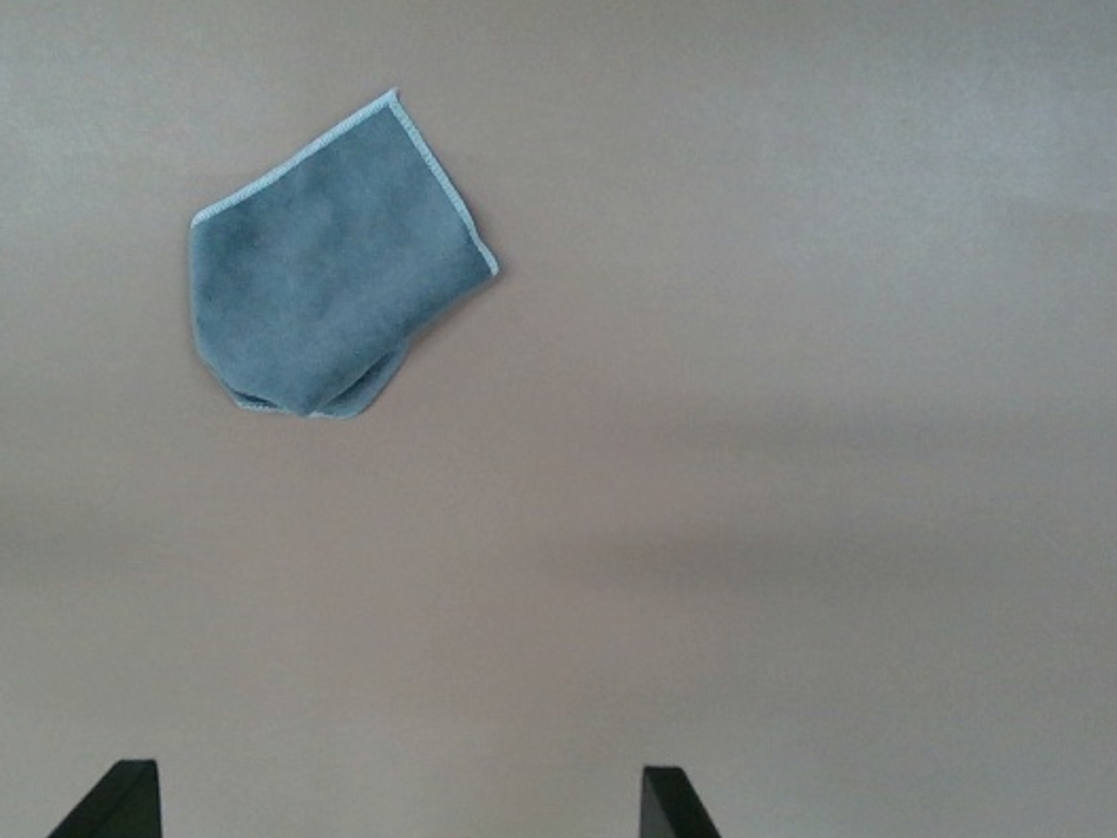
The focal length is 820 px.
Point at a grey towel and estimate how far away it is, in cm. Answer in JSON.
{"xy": [345, 248], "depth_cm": 53.4}
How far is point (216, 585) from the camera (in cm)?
60.0
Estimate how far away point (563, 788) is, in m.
0.653
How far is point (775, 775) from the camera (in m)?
0.653
